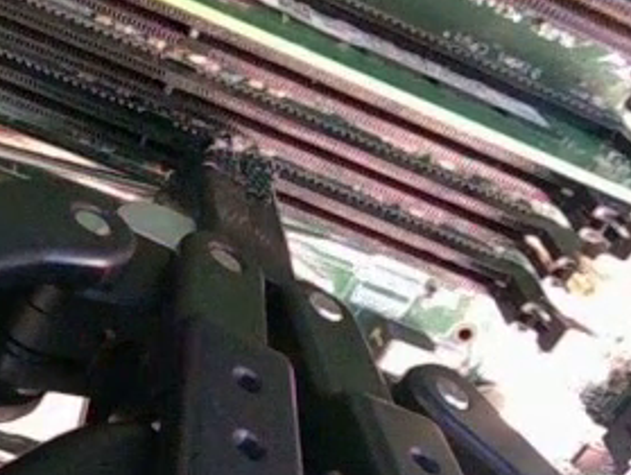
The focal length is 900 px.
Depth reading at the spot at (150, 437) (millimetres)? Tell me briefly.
It's roughly 87 mm from the lens.
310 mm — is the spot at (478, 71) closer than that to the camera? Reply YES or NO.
YES
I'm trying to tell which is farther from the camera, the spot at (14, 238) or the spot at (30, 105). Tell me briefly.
The spot at (30, 105) lies farther out.
